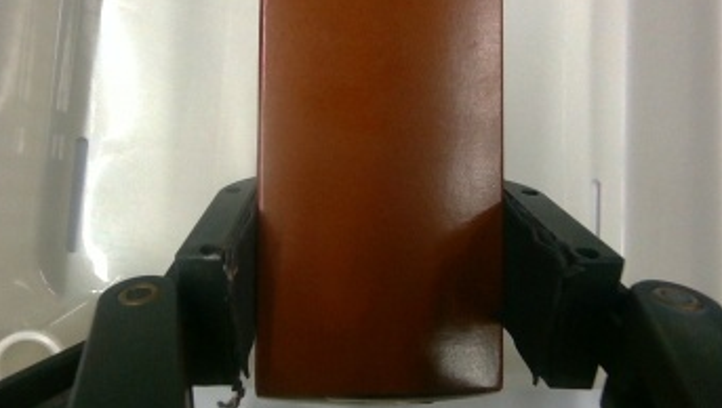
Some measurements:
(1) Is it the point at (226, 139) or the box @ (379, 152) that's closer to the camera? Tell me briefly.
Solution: The box @ (379, 152), I think.
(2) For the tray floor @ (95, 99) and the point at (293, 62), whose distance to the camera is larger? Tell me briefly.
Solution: The tray floor @ (95, 99) is farther.
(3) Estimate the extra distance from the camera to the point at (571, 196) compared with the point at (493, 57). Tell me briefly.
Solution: Looks like 8.1 cm.
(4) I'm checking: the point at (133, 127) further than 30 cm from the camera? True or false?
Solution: False.
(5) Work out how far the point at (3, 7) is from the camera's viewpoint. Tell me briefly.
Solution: Roughly 10.3 cm.
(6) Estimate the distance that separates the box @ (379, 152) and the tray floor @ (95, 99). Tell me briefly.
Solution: They're about 10.2 cm apart.
